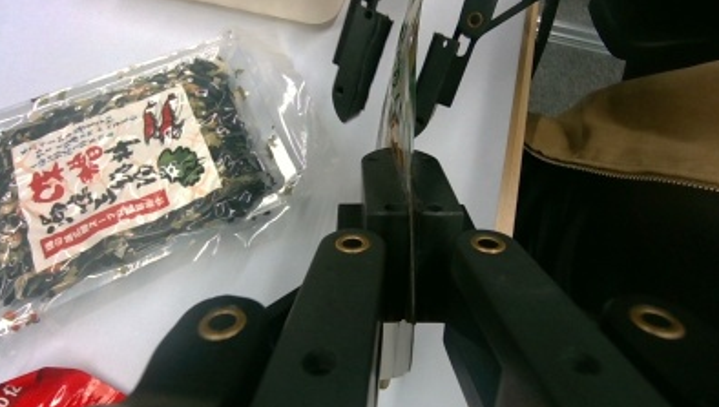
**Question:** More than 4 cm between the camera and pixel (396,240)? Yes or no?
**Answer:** yes

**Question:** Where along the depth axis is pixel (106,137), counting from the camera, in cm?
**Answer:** 27.7 cm

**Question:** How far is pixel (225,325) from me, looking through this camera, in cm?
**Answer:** 6.1 cm

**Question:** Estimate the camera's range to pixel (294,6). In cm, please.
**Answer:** 32.3 cm

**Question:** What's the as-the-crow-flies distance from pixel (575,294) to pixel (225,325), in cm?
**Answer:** 27.3 cm

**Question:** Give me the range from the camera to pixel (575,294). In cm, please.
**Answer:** 27.0 cm

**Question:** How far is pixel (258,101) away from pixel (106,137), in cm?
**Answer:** 10.6 cm

